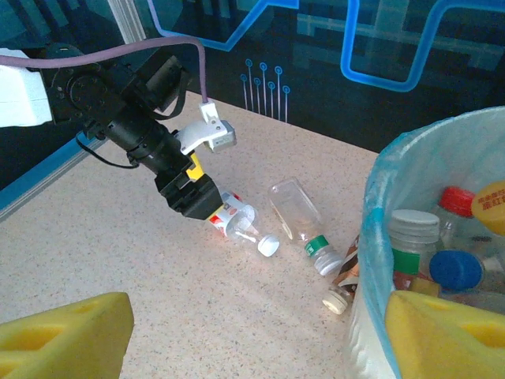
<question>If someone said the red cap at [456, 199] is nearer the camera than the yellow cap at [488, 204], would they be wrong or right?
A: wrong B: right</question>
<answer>A</answer>
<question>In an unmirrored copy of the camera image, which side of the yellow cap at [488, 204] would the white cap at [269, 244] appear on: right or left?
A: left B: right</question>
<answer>A</answer>
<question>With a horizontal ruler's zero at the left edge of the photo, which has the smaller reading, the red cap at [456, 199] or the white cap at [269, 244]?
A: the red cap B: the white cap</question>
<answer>B</answer>
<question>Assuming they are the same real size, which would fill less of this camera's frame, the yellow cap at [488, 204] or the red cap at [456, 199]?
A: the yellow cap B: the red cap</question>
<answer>B</answer>
